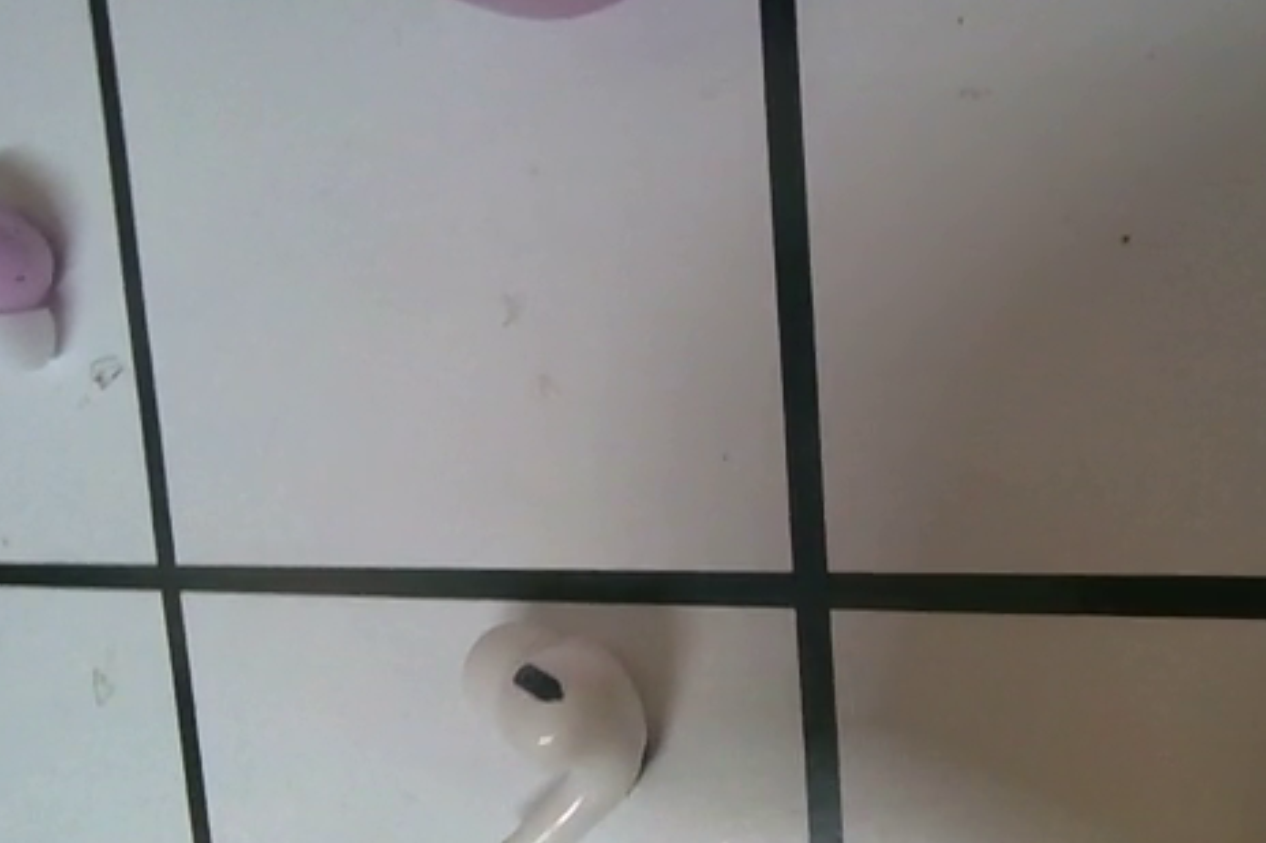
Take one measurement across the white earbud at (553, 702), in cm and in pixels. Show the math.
True span ≈ 2.5 cm
Opposite edges: (537, 626), (583, 834)
Apparent span = √((583 − 537)² + (834 − 626)²) = 213 px
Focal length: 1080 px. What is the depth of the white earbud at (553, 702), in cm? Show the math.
Depth = focal length × true span ÷ apparent span = 1080 × 2.5 ÷ 213 = 12.7 cm
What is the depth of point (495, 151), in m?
0.122
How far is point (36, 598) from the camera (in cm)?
16.6
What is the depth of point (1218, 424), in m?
0.096
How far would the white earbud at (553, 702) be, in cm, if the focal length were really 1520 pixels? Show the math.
Depth = focal length × true span ÷ apparent span = 1520 × 2.5 ÷ 213 = 17.8 cm
